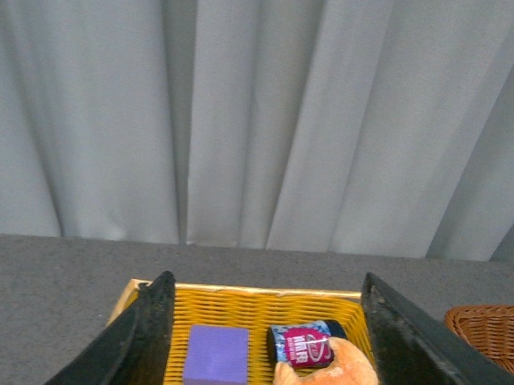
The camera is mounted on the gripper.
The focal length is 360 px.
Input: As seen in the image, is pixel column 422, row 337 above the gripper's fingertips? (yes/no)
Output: No.
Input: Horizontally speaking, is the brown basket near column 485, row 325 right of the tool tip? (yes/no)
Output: yes
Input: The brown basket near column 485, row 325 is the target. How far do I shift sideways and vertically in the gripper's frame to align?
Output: It's 11 in to the right and 9 in down.
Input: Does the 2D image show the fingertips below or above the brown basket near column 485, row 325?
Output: The fingertips appear above the brown basket near column 485, row 325 in the 2D image.
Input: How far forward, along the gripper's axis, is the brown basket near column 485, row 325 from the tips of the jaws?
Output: 8 in or so.
